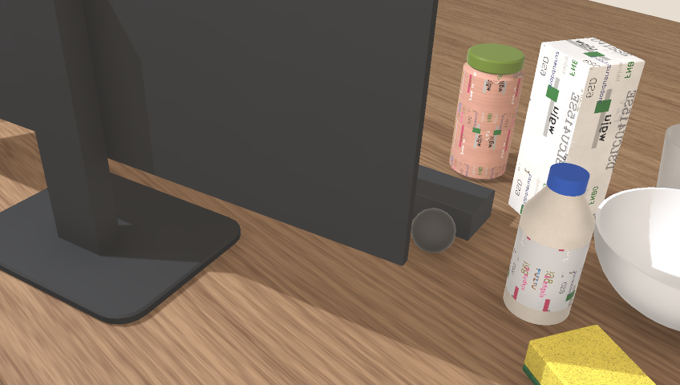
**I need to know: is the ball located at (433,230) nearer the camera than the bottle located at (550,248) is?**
no

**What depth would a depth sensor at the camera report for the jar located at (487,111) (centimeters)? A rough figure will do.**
71

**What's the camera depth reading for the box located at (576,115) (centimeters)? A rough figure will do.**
59

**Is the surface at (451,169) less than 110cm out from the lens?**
yes

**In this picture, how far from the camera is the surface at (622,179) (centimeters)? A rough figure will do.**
267

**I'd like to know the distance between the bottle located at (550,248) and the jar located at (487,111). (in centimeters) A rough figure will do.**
23

